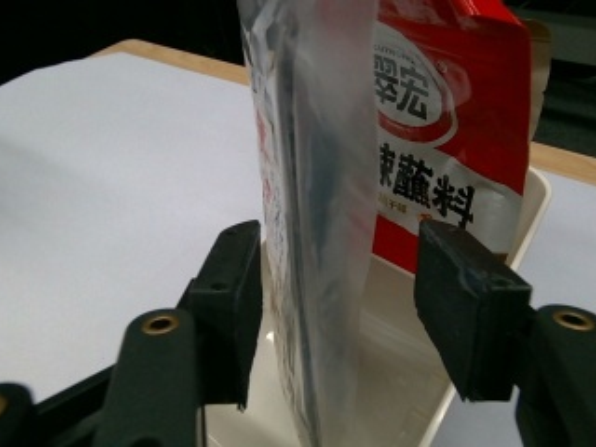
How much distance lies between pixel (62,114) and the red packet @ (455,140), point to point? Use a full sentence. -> Between pixel (62,114) and the red packet @ (455,140), the distance is 20.0 inches.
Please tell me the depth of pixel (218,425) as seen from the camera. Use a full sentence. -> The distance from the camera to pixel (218,425) comes out to 9.3 inches.
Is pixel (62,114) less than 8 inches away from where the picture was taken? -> No.
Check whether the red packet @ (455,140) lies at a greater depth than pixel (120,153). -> No.
